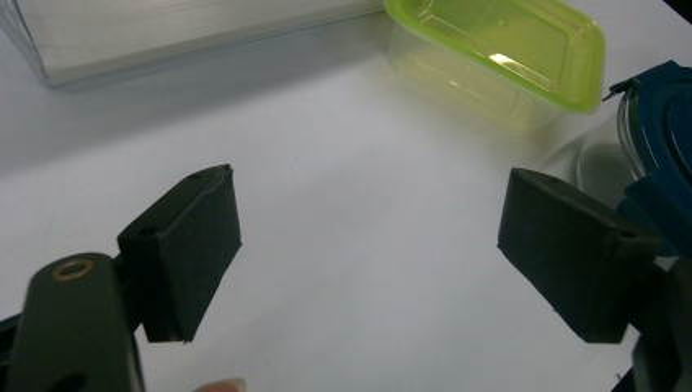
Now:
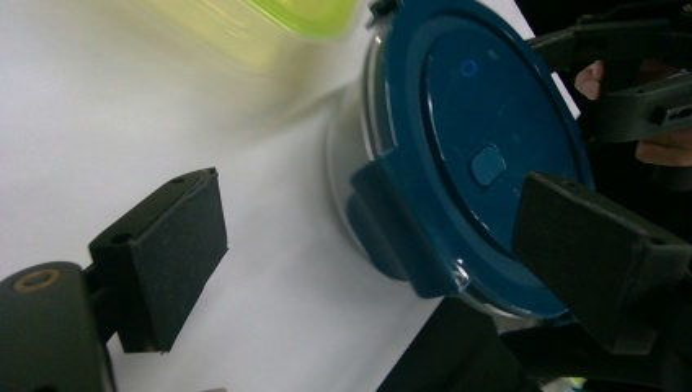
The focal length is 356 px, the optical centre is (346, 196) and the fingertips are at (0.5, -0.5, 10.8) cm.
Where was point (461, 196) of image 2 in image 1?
out of view
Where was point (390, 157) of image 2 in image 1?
[657, 174]
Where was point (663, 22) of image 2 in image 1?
out of view
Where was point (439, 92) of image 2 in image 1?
[681, 130]
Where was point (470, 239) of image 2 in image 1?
out of view
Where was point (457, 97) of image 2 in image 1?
out of view
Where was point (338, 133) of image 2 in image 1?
[582, 169]
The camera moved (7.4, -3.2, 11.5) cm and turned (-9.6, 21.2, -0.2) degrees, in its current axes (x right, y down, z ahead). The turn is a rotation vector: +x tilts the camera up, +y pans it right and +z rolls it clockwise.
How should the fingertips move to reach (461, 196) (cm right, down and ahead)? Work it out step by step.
Same point in image 1: out of view, so can't triangulate
Estimated depth ≈ 12.8 cm
Right of the camera = (x - centre x) · depth / focal length = (461 - 346) · 12.8 / 356 = 4.1 cm
Down from the camera = (y - centre y) · depth / focal length = (196 - 196) · 12.8 / 356 = 0.0 cm
From the fingertips = (right, down, depth) - fingertips = (4.1, 0.0, 12.8) - (0.5, -0.5, 10.8) = (3.6, 0.5, 2.0) cm
Would closing now pinch that exact spot? no
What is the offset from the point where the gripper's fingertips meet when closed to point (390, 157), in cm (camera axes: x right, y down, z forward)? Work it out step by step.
Same point in image 1: (657, 174)
Lens distortion: small
Corrected for the turn = (657, 174) rotated by (9.6, -21.2, 0.2) degrees = (479, 124)
Shift in x = 479 - 390 = 89 px
Pixels from centre = 479 - 346 = 133 px
Depth = (focal length · move right - pixels from centre · move ahead) / shift = (356 · 7.4 - 133 · 11.5) / 89 = (2634.4 - 1529.5) / 89 = 1104.9 / 89 = 12.4 cm
Right of the camera = (x - centre x) · depth / focal length = (390 - 346) · 12.4 / 356 = 1.5 cm
Down from the camera = (y - centre y) · depth / focal length = (157 - 196) · 12.4 / 356 = -1.4 cm
From the fingertips = (right, down, depth) - fingertips = (1.5, -1.4, 12.4) - (0.5, -0.5, 10.8) = (1.0, -0.9, 1.6) cm
Would closing now pinch that exact spot? no
